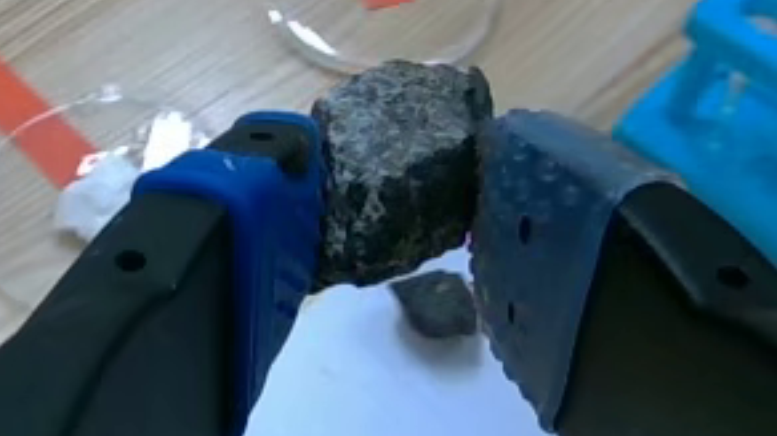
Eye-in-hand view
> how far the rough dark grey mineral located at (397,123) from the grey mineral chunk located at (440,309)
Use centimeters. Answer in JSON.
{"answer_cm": 17.9}
